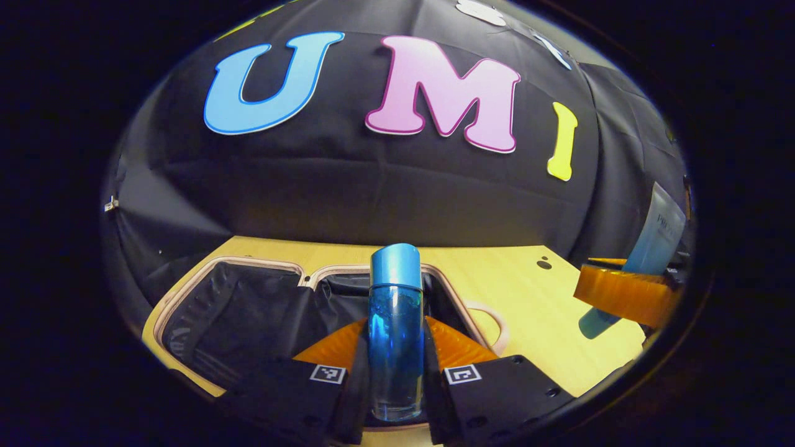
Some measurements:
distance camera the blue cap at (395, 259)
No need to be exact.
The blue cap at (395, 259) has a depth from the camera of 13 cm.
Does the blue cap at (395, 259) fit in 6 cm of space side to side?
yes
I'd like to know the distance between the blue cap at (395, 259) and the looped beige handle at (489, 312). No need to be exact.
Between the blue cap at (395, 259) and the looped beige handle at (489, 312), the distance is 32 cm.
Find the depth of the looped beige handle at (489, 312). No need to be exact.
Seen from the camera, the looped beige handle at (489, 312) lies at a depth of 33 cm.
